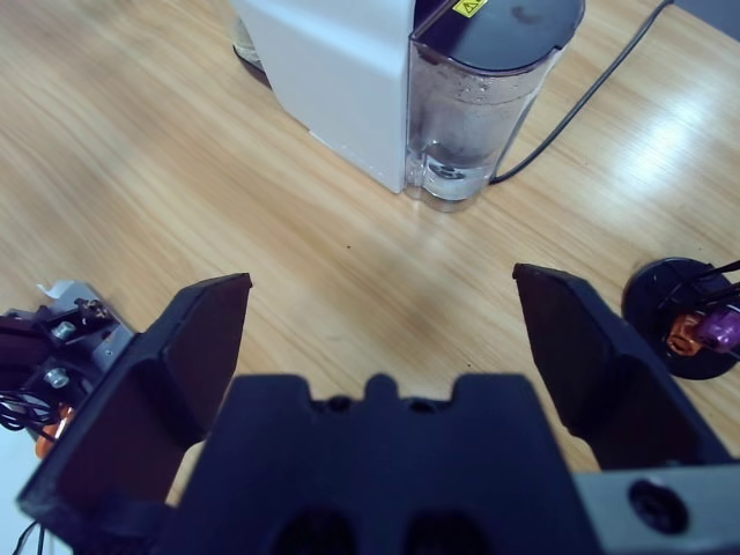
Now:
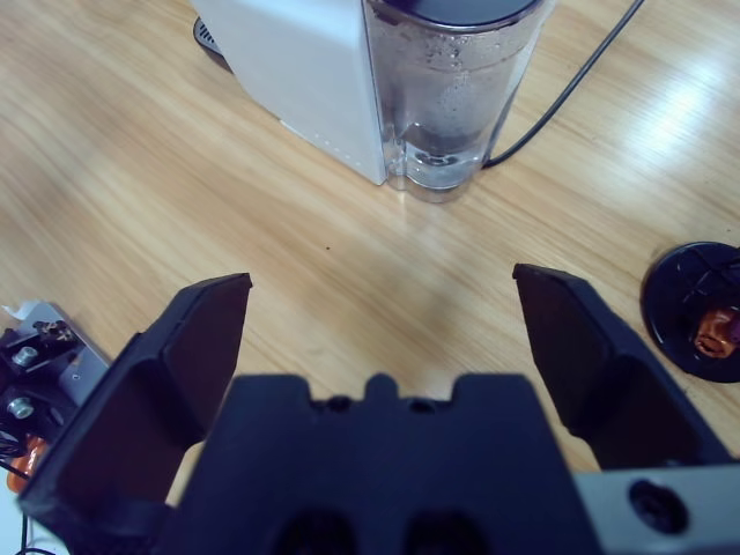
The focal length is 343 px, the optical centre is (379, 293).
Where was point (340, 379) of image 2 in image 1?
[357, 365]
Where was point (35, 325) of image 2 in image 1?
[76, 301]
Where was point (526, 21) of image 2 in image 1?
[539, 70]
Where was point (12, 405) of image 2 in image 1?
[49, 375]
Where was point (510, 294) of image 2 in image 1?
[510, 295]
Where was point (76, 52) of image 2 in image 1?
[116, 53]
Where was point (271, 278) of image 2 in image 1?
[294, 270]
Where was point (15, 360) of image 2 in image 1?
[55, 333]
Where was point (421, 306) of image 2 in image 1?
[431, 302]
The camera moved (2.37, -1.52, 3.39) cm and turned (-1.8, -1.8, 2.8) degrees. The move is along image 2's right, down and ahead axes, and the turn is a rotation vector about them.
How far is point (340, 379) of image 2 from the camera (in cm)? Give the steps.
Match in image 1: (357, 365)
Lens distortion: small
With the camera's turn undone = (357, 365) rotated by (1.8, 1.8, -2.8) degrees = (371, 354)
Disparity in x = 371 − 340 = 31 px
Pixels from centre = 371 − 379 = -8 px
Depth = (focal length × move right − pixels from centre × move ahead) ÷ disparity = (343 × 2.37 − (-8) × 3.39) ÷ 31 = (812.91 − (-27.12)) ÷ 31 = 840.03 ÷ 31 = 27.1 cm
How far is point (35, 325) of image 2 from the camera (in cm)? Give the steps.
Match in image 1: (76, 301)
Lens distortion: too large to triangulate
Estimated depth ≈ 26.9 cm
